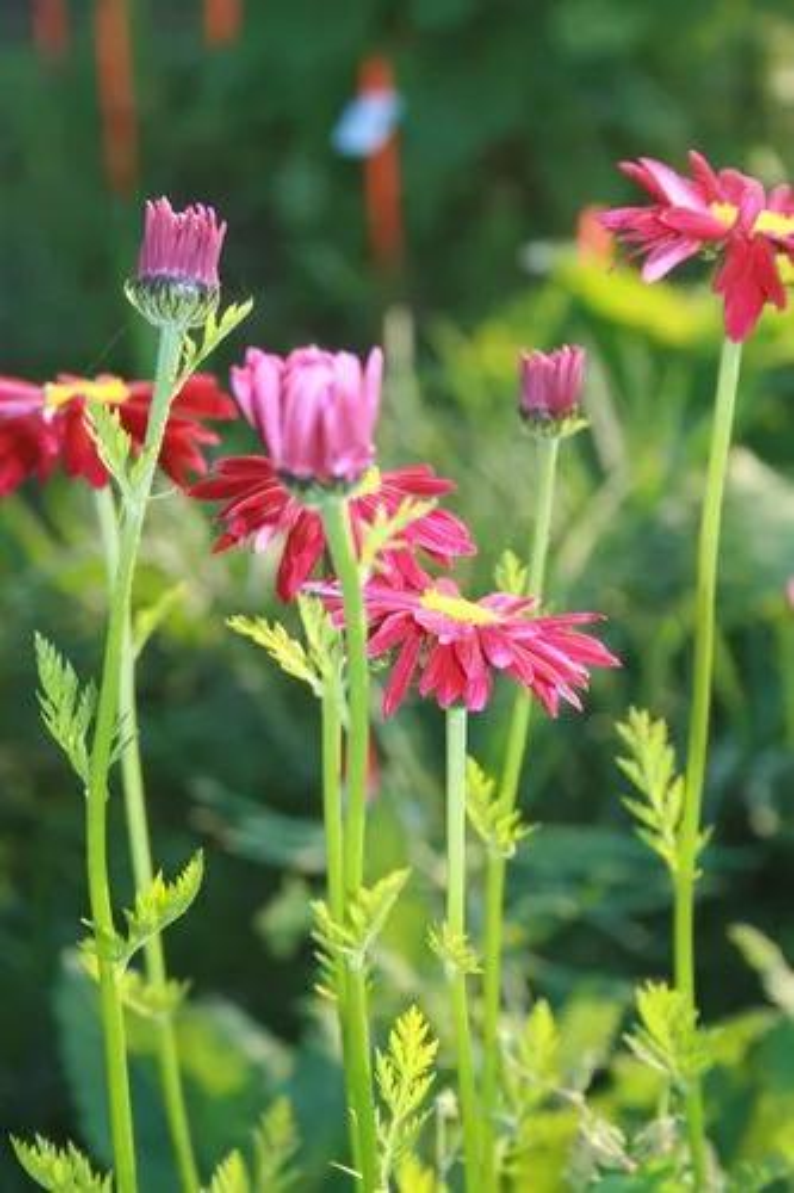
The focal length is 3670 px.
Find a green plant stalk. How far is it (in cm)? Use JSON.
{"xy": [697, 719], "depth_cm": 86.5}
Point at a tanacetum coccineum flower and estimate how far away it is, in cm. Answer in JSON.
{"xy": [475, 645], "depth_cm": 80.8}
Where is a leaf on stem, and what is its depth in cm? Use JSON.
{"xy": [404, 1086], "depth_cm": 80.3}
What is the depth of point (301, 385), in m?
0.723
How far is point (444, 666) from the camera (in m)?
0.808
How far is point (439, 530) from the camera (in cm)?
82.8
